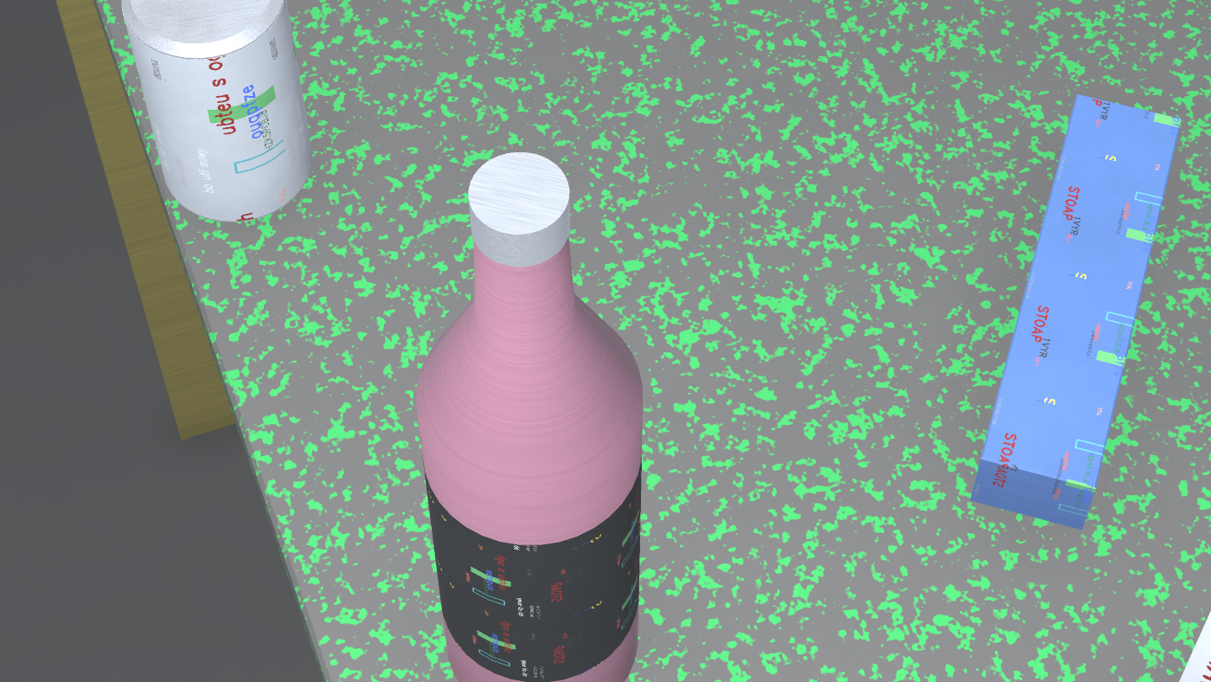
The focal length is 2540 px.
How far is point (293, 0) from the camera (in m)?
1.18
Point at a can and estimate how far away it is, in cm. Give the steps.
Position in the image: (222, 102)
Edges: (148, 116), (301, 91)
Size in the image = √((301 − 148)² + (116 − 91)²) = 155 px
Physical size ≈ 6.4 cm
Depth = focal length × physical size / size in the image = 2540 × 6.4 / 155 = 104.9 cm
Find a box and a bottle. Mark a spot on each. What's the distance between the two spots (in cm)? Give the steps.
Box: pixel (1077, 313), depth ≈ 104.4 cm
Bottle: pixel (532, 452), depth ≈ 81.9 cm
Offset across the image ≈ 22.3 cm
Depth offset = 104.4 − 81.9 = 22.5 cm
Total distance = √(offset across the image² + depth offset²) = √(22.3² + 22.5²) = 31.7 cm
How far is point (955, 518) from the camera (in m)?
1.03
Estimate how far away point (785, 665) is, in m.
1.00
